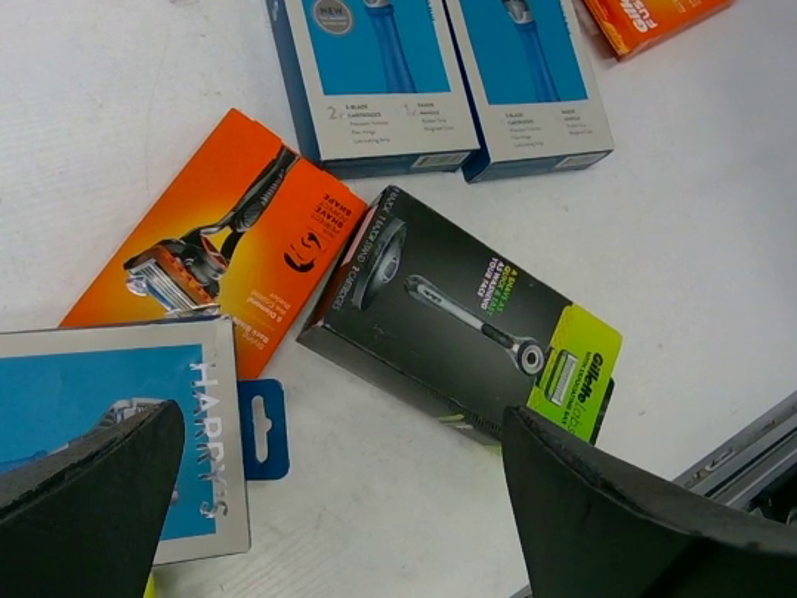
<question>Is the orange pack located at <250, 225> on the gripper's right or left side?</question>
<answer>left</answer>
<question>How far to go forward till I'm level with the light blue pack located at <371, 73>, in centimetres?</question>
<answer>28.2 centimetres</answer>
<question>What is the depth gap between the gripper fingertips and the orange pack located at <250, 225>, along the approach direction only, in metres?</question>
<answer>0.182 metres</answer>
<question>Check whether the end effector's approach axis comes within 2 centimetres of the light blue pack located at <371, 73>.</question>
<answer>no</answer>
